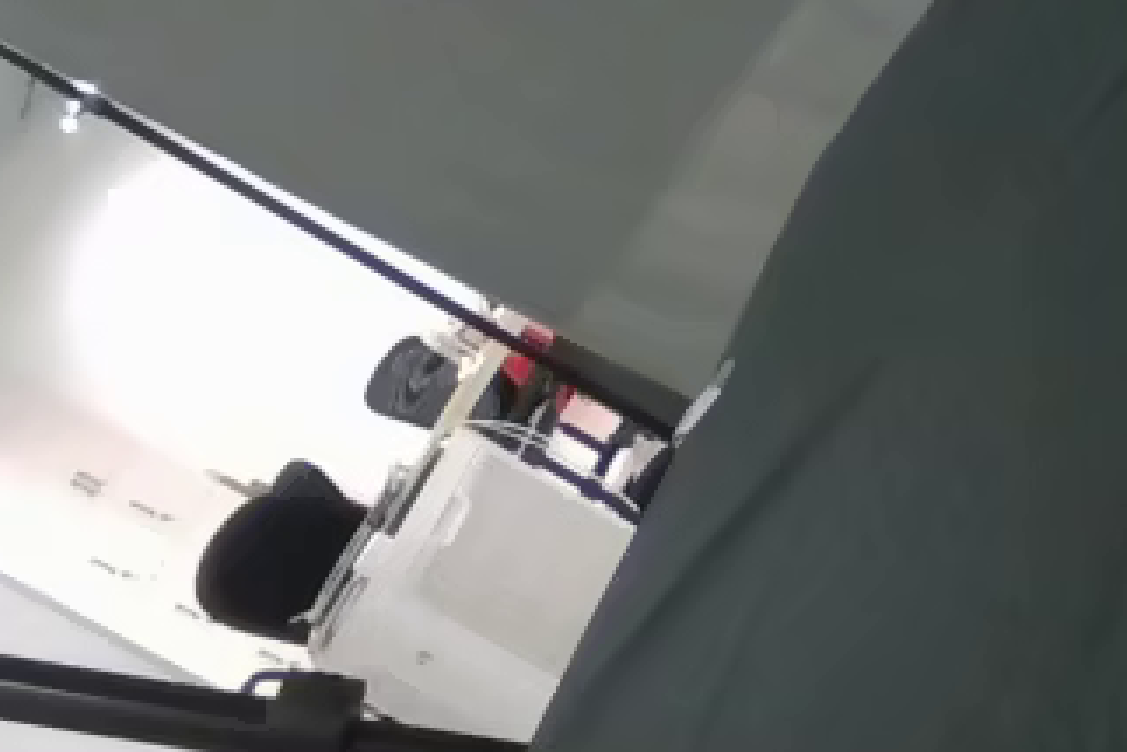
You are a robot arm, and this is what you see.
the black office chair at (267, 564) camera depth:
3277 millimetres.
